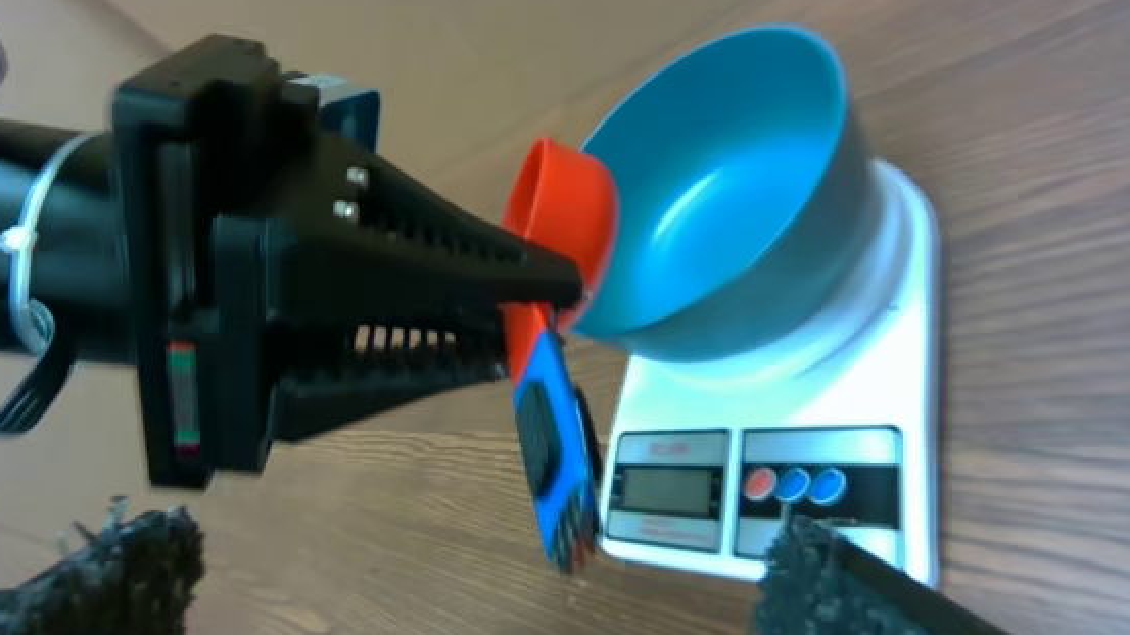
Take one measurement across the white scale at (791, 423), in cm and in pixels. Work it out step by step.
Actual size ≈ 14.9 cm
Opposite edges: (627, 371), (937, 373)
Size in pixels = √((937 - 627)² + (373 - 371)²) = 310 px
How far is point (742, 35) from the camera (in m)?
0.31
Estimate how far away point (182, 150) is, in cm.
12.2
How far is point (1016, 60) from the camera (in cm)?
31.7
